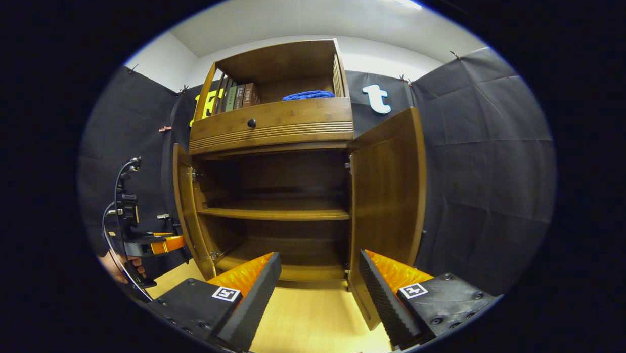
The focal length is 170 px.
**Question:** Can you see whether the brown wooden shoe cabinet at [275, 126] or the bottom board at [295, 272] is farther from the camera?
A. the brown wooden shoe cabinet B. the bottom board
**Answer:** B

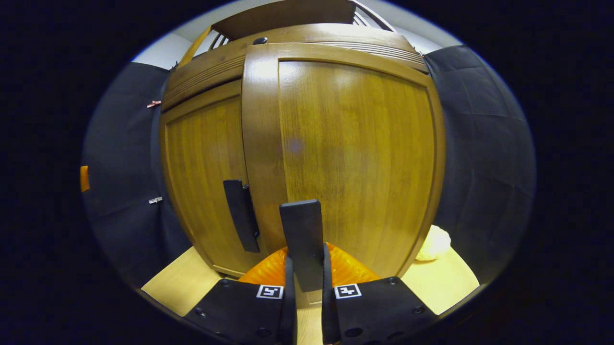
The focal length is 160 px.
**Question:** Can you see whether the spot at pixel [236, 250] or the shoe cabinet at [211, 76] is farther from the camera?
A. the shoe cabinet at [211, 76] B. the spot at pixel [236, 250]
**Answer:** B

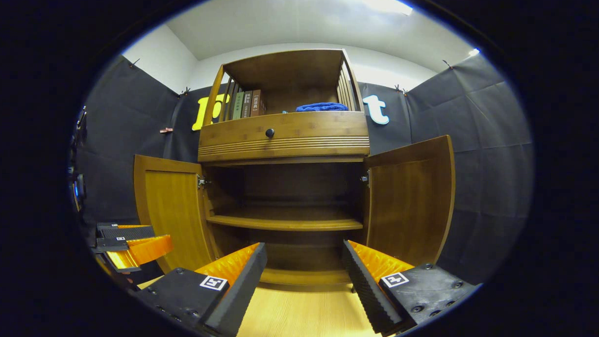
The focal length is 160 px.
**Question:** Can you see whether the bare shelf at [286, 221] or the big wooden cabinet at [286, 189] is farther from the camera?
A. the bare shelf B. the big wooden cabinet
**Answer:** B

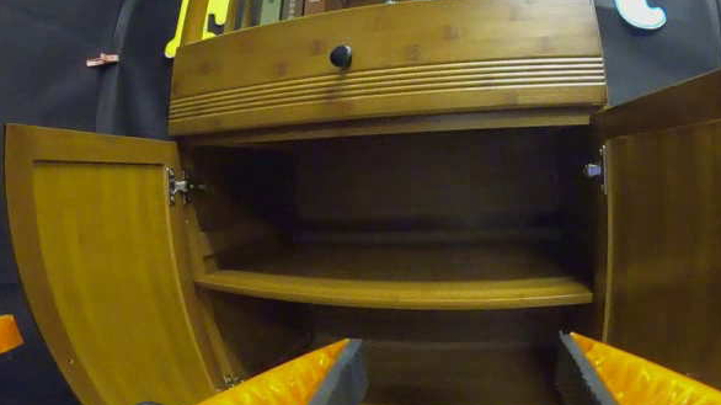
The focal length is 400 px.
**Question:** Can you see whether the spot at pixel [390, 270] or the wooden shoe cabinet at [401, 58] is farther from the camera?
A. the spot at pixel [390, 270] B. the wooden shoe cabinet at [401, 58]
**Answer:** A

